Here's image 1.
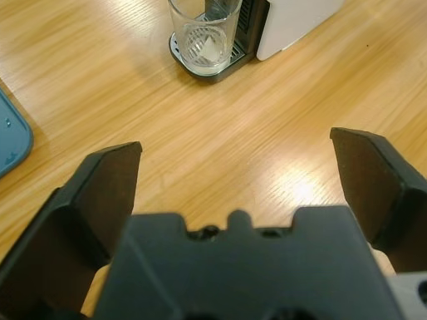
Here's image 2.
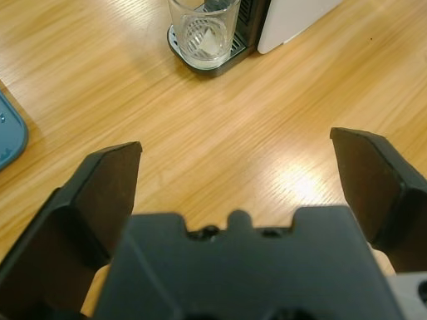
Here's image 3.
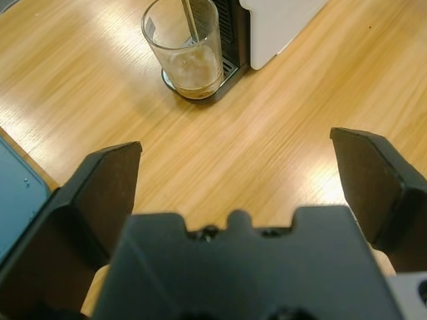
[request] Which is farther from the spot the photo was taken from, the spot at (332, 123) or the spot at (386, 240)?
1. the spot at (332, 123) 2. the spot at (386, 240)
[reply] 1
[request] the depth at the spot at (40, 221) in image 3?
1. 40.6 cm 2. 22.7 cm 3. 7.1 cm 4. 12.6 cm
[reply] 3
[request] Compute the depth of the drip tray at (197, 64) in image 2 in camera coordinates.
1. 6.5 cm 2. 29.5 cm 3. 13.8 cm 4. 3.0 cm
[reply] 2
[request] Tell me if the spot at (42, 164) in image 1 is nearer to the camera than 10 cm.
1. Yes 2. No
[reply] 2
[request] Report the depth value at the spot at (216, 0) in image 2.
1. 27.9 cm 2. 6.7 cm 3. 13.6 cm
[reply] 1
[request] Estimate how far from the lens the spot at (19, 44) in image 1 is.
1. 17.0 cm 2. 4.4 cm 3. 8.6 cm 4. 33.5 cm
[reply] 4
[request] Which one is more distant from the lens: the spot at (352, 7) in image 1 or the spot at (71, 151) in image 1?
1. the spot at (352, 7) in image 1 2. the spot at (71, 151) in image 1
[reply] 1
